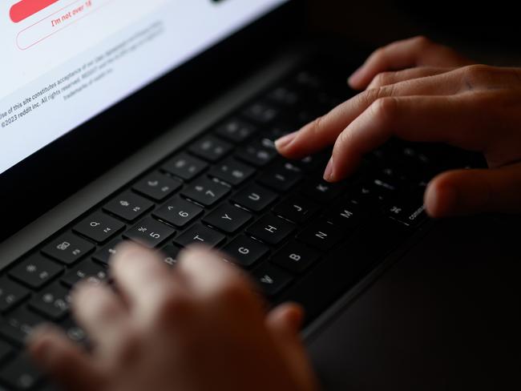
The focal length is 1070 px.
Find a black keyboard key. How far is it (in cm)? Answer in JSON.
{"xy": [344, 266], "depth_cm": 55.3}
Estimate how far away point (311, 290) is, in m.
0.538
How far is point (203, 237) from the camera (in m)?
0.563
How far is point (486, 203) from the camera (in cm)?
56.3
